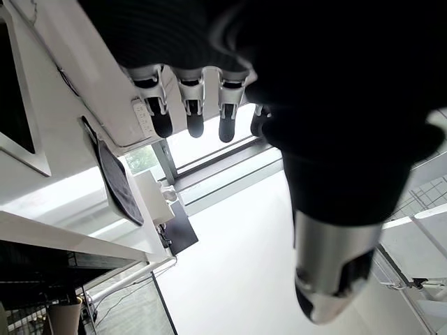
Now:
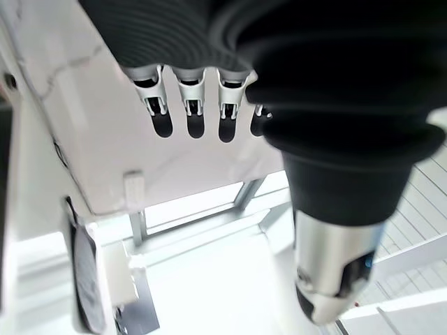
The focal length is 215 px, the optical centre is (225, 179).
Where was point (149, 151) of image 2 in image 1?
hidden
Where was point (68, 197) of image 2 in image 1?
[83, 117]
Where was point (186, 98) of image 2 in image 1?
on the gripper
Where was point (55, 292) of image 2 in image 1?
[82, 174]
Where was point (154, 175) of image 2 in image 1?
hidden
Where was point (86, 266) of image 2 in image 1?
[114, 174]
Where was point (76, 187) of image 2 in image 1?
[92, 116]
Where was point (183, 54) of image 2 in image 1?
on the gripper
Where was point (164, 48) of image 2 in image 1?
on the gripper
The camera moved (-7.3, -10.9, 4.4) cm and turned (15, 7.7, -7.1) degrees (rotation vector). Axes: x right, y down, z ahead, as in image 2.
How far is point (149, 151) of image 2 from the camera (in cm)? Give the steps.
In image 1: hidden, so can't triangulate
Estimated depth ≈ 75.8 cm
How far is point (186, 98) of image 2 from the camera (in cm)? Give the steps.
In image 1: it moves with the camera, so can't triangulate
Estimated depth ≈ 14.9 cm
